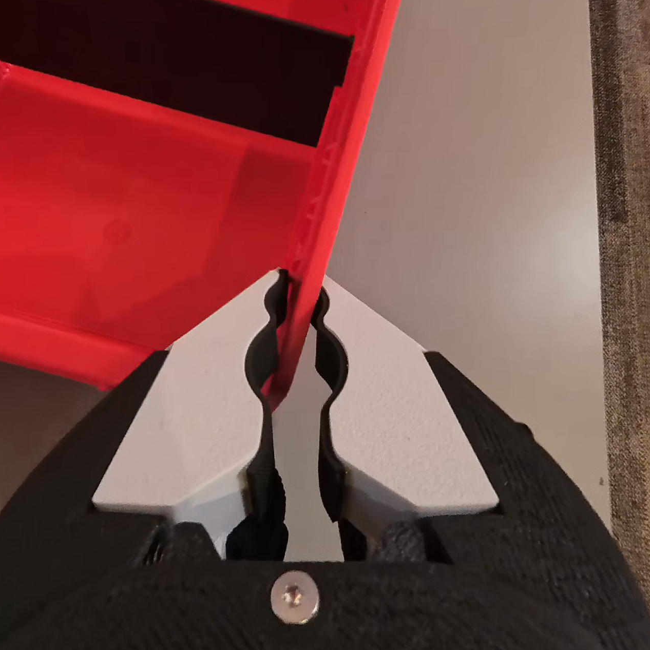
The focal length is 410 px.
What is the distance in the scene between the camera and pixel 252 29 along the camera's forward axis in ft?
0.513

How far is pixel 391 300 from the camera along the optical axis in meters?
0.232

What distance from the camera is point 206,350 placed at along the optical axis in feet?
0.314

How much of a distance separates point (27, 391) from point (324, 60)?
20.5cm

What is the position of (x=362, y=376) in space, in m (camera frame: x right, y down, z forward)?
(0.007, 0.011, 0.090)

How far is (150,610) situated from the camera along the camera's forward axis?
49 mm

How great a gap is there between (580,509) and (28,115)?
0.948ft

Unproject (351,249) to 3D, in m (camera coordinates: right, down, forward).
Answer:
(0.013, -0.043, 0.233)

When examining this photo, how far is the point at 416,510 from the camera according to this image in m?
0.066

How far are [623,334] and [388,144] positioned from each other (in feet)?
3.489

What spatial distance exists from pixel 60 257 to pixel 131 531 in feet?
0.632

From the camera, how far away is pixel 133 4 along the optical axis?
6.16 inches

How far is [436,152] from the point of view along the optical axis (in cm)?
25.2

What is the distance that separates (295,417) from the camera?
21.3 cm

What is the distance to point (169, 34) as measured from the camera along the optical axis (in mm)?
167

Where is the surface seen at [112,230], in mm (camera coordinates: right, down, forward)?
(-114, -51, 210)

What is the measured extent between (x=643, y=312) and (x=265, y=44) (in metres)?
1.217
